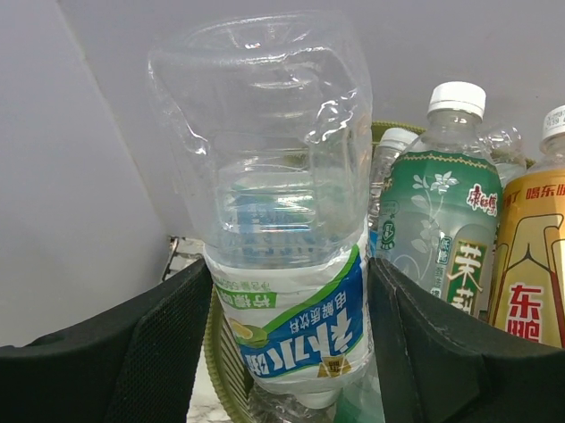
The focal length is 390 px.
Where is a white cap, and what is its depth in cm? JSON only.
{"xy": [459, 95], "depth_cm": 20.6}
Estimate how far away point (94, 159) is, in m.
0.39
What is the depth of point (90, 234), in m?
0.40
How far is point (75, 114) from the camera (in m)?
0.35
